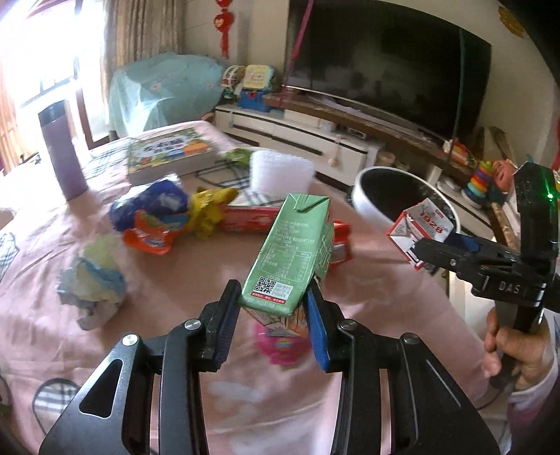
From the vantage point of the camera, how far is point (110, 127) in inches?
58.81

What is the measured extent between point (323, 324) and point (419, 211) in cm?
15.9

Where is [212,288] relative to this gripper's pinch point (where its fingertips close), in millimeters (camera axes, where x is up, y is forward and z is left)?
(-21, 66, 54)

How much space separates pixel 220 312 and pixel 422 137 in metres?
1.262

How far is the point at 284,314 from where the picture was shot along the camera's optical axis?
0.098 meters

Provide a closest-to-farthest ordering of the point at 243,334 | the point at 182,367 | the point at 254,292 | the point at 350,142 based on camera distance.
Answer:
the point at 182,367
the point at 254,292
the point at 243,334
the point at 350,142

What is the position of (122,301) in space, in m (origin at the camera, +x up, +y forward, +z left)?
(-0.066, 0.161, 0.137)

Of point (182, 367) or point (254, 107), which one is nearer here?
point (182, 367)

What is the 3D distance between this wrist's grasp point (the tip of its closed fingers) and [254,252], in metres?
0.104

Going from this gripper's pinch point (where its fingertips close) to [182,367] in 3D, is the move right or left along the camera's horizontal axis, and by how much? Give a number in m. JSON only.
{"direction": "left", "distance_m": 0.026}

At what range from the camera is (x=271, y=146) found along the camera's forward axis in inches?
51.60

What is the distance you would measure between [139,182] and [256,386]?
1.072 ft

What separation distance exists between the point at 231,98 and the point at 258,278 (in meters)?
1.698

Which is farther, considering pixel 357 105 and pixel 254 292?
pixel 357 105

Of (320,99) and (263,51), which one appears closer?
(320,99)

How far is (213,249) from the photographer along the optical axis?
232 mm

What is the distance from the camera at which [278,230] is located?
0.135 meters

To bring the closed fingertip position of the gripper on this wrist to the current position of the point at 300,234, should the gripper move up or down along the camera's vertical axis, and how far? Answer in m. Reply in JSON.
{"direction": "up", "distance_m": 0.032}

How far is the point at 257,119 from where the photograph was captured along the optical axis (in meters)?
1.257

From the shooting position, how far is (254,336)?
0.544 feet

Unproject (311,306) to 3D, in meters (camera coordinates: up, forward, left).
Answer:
(-0.034, 0.091, -0.019)

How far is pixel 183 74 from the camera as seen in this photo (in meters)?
1.240

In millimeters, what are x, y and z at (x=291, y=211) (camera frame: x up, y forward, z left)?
(13, 143, -15)

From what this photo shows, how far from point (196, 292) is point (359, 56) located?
4.362 ft

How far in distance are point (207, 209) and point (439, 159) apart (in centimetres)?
105.4

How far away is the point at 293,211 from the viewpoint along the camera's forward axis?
5.59 inches

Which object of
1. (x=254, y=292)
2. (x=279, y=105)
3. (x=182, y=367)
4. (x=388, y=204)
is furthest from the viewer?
(x=279, y=105)
